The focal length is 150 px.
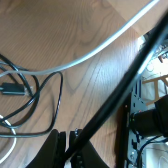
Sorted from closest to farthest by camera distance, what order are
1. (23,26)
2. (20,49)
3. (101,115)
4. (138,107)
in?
(101,115), (20,49), (23,26), (138,107)

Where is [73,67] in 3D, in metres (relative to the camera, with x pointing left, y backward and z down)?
(0.028, -0.389, -0.044)

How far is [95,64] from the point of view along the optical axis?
1.496ft

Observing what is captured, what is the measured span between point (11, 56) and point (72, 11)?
0.983ft

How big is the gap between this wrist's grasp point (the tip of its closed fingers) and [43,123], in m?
0.194

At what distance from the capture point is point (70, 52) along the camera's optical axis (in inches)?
15.91

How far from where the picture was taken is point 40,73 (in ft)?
1.019

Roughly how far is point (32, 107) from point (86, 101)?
0.459ft

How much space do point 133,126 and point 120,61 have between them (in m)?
0.251

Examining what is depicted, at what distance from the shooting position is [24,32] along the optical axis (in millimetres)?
325

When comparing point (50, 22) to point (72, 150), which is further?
point (50, 22)

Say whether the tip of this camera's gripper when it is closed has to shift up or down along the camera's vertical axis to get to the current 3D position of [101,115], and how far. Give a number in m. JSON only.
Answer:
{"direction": "up", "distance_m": 0.019}

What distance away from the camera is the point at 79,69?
398 mm

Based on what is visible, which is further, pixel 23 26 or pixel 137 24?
pixel 137 24

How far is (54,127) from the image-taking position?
0.285m

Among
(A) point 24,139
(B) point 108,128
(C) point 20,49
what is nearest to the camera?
(A) point 24,139

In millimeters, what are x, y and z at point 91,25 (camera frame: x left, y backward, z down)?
(-24, -534, -204)

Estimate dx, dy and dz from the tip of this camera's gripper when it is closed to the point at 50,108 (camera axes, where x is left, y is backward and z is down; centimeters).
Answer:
(5.5, -20.2, 1.4)

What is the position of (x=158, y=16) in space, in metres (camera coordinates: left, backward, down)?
(-0.342, -0.738, -0.315)

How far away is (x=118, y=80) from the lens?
0.506 m

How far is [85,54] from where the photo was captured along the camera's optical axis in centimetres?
44.2

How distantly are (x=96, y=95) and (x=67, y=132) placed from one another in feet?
0.453

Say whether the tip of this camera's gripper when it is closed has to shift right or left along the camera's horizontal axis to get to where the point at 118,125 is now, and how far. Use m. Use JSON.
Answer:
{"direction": "right", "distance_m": 0.102}

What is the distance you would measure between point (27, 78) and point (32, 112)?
0.227 ft

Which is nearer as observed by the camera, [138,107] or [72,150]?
[72,150]

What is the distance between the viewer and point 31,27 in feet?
1.134

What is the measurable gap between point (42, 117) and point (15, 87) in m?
0.075
